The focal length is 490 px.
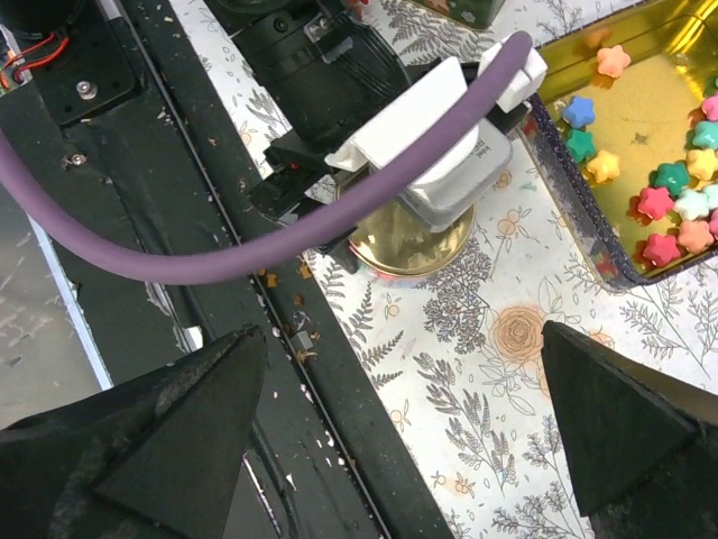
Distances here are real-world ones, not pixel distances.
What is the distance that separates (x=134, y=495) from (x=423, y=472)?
0.906 ft

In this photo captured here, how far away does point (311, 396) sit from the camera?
1.124 ft

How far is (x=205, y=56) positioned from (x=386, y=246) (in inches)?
9.51

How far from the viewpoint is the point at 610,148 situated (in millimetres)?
342

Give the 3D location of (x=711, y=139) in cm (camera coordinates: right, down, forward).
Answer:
(25.2, -9.3, 32.2)

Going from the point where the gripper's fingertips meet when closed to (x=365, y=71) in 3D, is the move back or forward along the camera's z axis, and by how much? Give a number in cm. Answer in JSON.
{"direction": "forward", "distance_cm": 7.6}

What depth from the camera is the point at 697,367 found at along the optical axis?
31.4 centimetres

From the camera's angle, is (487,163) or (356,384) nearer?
(487,163)

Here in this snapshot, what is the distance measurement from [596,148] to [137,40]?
37.0 cm

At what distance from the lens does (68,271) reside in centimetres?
37.5

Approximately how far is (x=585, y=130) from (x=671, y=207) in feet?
0.270

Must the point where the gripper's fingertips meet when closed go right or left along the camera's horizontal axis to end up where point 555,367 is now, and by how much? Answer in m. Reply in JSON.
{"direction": "right", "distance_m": 0.041}

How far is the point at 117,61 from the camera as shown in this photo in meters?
0.395

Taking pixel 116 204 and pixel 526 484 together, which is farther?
pixel 116 204

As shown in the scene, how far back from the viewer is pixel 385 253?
0.275 metres

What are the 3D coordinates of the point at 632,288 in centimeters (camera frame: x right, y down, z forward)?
(17.6, 1.2, 29.6)

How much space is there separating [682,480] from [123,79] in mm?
435

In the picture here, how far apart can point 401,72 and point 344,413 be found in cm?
23.5

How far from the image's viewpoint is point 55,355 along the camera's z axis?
36.6 cm

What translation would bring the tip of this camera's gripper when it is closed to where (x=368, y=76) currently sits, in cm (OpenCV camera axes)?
(-0.9, -10.9, 7.6)

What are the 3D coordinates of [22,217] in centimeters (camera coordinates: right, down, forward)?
(-25.2, -3.9, 38.8)

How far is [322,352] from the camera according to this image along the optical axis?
1.196 ft

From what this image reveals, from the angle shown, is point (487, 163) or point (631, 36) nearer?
point (487, 163)

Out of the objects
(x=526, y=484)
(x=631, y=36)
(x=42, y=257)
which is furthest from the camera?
(x=42, y=257)

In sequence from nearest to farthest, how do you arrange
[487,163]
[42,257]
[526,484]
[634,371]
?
1. [634,371]
2. [487,163]
3. [526,484]
4. [42,257]

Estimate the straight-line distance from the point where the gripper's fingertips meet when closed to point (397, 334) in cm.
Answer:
19.6

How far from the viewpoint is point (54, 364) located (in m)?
0.364
